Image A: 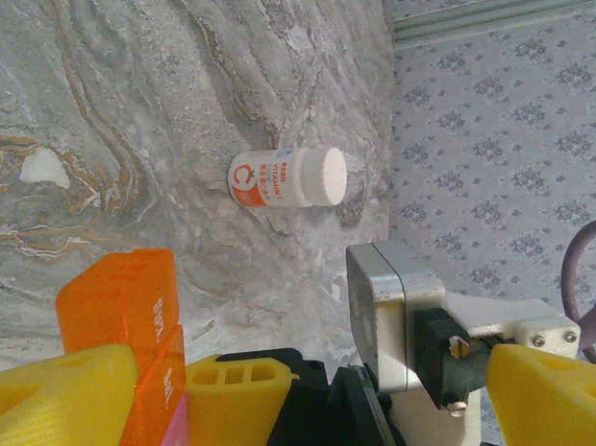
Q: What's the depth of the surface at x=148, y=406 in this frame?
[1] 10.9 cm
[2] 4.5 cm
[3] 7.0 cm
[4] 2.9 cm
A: [1]
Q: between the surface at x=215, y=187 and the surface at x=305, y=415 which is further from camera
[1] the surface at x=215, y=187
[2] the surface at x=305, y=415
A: [1]
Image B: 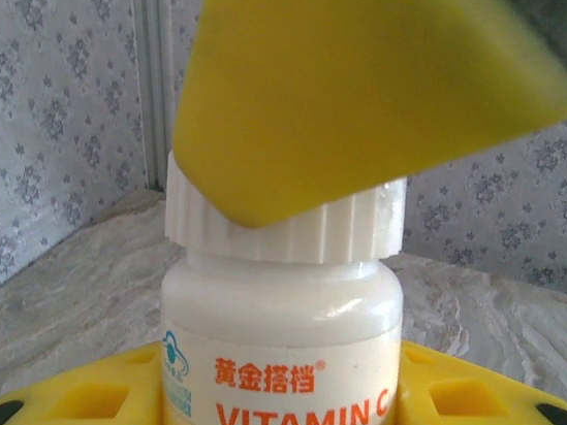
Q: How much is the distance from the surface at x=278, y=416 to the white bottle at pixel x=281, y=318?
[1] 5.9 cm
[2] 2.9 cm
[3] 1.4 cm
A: [3]
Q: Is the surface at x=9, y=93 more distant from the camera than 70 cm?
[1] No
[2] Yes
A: [1]
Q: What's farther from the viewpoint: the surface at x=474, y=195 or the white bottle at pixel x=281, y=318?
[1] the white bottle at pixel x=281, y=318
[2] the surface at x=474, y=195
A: [2]
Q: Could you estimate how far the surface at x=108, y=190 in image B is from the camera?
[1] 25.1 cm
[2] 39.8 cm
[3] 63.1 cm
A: [3]
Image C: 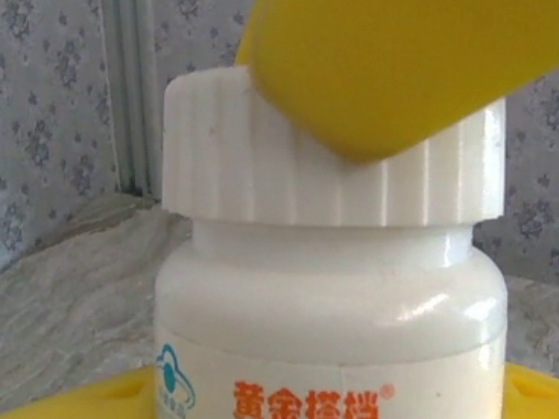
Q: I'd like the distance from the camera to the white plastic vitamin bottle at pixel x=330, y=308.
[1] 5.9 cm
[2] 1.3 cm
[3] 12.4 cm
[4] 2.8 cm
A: [1]
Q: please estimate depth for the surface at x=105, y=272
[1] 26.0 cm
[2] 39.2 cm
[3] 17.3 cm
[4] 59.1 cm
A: [4]
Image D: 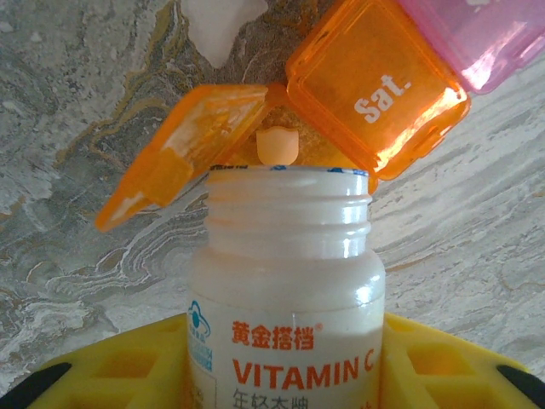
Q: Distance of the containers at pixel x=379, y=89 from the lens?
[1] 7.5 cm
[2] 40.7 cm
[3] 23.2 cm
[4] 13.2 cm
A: [1]
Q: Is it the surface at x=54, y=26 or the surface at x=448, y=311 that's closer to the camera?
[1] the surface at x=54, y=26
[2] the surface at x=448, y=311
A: [1]
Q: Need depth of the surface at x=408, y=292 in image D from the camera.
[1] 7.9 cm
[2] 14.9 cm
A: [2]
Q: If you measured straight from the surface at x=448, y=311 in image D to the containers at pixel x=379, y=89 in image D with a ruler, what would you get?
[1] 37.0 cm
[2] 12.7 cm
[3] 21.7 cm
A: [2]
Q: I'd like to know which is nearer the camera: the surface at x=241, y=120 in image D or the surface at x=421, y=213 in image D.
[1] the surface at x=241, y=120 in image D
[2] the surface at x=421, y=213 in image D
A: [1]
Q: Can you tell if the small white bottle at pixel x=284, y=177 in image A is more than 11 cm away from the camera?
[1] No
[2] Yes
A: [2]
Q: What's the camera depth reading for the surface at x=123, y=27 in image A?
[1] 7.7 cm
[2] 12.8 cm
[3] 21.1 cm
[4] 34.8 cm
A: [3]
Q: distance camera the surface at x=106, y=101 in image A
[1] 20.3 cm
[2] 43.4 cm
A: [1]
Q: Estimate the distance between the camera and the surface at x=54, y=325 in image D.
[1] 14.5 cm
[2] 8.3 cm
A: [1]
